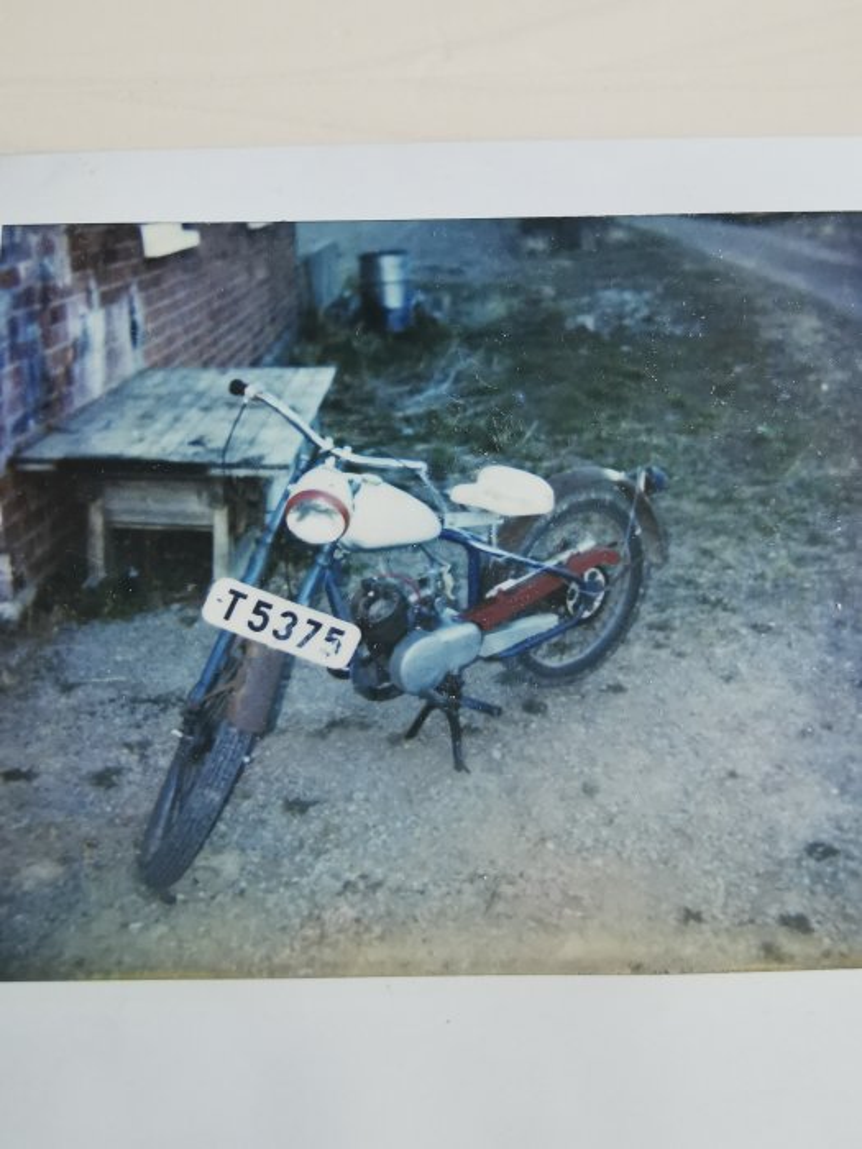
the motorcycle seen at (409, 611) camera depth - 3.93 metres.
